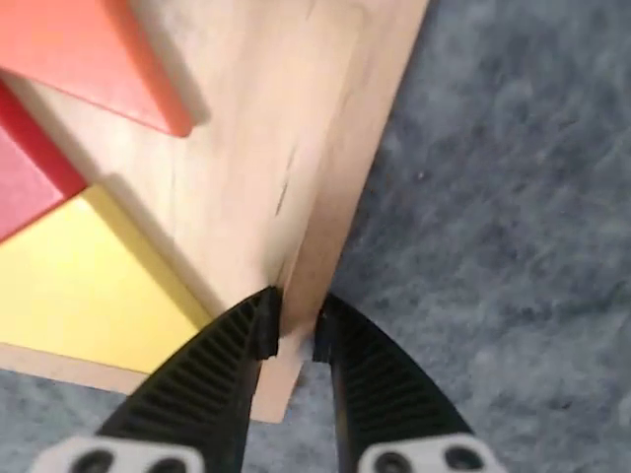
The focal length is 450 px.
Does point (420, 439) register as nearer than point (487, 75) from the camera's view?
Yes

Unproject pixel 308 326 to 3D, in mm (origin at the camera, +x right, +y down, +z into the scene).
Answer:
(-1, 26, 122)

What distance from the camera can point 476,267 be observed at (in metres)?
0.120

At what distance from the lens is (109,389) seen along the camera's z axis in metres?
0.145

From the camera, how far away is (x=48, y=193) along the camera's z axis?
0.112 meters

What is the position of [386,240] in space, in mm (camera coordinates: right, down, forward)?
(20, 3, 117)

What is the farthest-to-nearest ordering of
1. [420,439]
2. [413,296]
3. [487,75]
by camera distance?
1. [413,296]
2. [487,75]
3. [420,439]

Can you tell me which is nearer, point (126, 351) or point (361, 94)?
point (361, 94)

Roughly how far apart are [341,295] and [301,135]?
0.045 m

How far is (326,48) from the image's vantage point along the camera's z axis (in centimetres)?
9.9

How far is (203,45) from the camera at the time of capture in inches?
3.93

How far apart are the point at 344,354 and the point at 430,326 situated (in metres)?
0.038

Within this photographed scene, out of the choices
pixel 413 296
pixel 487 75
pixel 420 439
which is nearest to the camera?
pixel 420 439

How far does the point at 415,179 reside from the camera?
0.359 feet

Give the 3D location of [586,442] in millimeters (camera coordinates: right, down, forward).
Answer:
(91, 71, 149)

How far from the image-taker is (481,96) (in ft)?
0.329

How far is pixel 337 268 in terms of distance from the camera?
12.1 centimetres

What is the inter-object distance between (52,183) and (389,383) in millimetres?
93

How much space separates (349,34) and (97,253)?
0.085m

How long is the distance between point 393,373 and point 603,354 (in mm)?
78

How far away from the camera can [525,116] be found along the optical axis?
0.334 feet

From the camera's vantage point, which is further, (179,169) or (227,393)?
(179,169)
